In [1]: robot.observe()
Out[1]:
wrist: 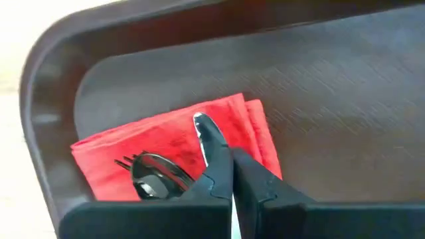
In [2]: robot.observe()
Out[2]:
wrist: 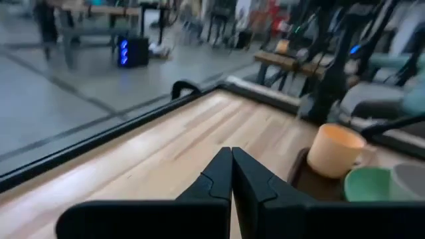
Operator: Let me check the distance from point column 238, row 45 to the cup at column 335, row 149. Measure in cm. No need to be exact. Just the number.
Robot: 497
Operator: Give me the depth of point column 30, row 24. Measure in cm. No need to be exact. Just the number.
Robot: 431
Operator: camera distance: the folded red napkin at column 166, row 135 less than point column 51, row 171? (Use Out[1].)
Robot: yep
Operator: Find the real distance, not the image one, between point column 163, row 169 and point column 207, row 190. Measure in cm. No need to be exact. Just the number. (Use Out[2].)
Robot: 35
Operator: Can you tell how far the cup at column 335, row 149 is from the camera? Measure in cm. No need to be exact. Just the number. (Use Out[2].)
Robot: 42
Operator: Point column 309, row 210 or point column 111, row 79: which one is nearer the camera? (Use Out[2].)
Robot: point column 309, row 210
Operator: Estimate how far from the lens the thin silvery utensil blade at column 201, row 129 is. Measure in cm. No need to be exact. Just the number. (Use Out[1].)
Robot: 11
